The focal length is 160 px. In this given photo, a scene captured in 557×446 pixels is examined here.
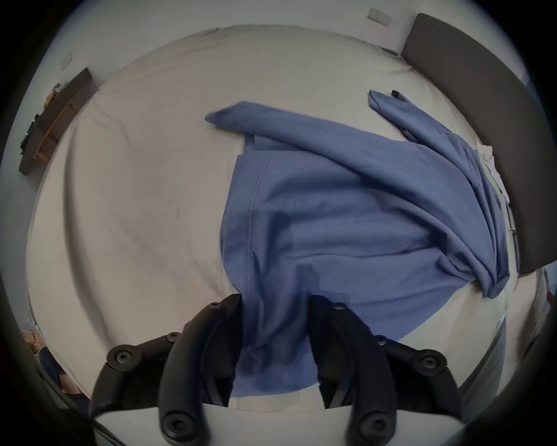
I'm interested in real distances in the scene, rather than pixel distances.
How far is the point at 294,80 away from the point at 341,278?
26.9 cm

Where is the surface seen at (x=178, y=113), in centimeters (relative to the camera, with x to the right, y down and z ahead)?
(-12.7, -14.1, 15.4)

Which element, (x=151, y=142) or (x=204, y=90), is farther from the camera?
(x=204, y=90)

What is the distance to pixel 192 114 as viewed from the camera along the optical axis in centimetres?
15.4

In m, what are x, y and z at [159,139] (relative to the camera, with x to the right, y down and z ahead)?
(-0.139, -0.099, 0.144)

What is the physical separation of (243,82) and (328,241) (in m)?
0.239

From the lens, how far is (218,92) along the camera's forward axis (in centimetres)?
16.7

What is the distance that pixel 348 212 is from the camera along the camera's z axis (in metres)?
0.153

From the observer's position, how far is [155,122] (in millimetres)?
150

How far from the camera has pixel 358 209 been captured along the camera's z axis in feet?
0.506

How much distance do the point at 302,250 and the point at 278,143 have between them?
0.119m

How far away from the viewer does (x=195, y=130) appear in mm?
149

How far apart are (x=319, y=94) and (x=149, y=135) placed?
22.8 cm

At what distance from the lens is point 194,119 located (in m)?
0.152

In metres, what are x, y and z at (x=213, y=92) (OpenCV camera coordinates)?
(-0.090, -0.179, 0.167)

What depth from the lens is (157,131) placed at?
14.6 cm

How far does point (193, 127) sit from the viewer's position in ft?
0.492

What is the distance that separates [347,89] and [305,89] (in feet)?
0.251
